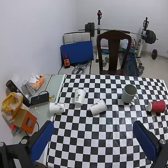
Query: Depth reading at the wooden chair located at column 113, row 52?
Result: about 111.6 cm
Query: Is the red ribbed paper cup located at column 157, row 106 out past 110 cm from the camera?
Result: nope
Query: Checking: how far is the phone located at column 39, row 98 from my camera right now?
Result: about 66.1 cm
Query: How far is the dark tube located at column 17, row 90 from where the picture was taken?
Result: about 51.5 cm
